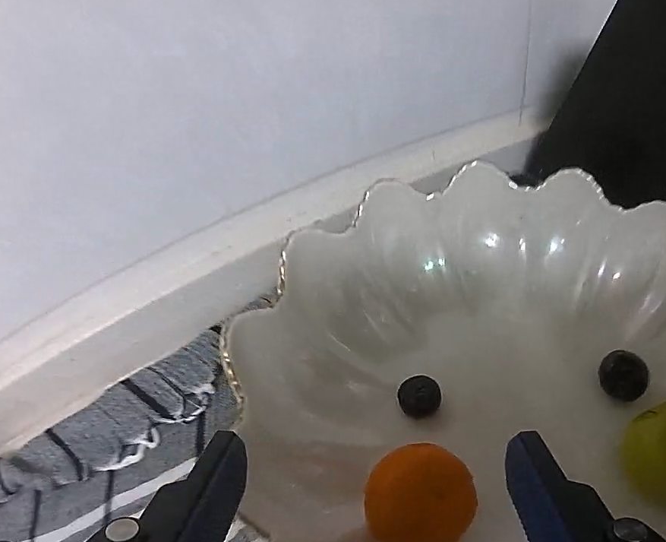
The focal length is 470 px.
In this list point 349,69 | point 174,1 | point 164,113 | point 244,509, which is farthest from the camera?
point 349,69

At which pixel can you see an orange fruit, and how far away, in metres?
(420, 497), 0.157 metres

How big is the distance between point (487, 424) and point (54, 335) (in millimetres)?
251

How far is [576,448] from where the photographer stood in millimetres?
194

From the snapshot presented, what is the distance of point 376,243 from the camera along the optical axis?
0.836 feet

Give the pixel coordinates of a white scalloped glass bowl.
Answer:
[533, 256]

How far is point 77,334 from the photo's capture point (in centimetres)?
24.8

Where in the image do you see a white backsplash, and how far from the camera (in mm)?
(153, 121), 219 mm

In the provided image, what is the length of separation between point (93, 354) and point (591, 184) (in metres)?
0.319

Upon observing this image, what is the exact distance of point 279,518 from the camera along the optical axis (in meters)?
0.153

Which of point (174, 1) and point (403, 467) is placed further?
point (174, 1)

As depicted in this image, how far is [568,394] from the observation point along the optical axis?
21.6 cm

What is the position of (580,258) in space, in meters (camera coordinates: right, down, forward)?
(0.147, -0.010, 0.252)

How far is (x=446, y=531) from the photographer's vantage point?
0.157 metres

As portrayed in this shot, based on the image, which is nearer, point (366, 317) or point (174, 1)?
point (174, 1)

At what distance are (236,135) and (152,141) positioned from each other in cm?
4.8

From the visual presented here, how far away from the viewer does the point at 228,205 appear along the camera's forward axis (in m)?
0.273

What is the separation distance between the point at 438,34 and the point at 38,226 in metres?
0.263

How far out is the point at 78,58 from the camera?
179 millimetres

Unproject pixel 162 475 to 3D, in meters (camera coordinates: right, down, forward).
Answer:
(-0.094, 0.107, 0.222)
